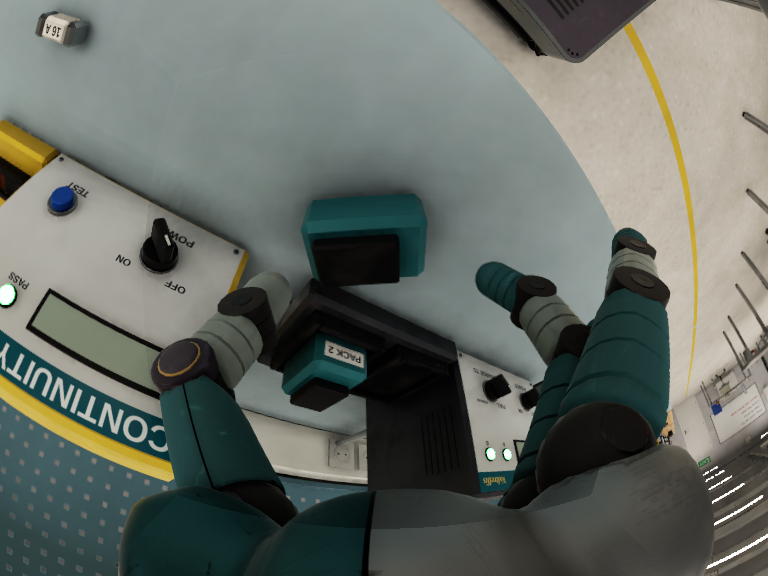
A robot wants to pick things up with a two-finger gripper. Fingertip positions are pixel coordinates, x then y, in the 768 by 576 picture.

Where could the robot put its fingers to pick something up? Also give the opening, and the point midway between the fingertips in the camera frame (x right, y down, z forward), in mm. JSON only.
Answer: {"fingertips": [[61, 49], [73, 3]], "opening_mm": 41, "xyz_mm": [-245, -202, 74]}

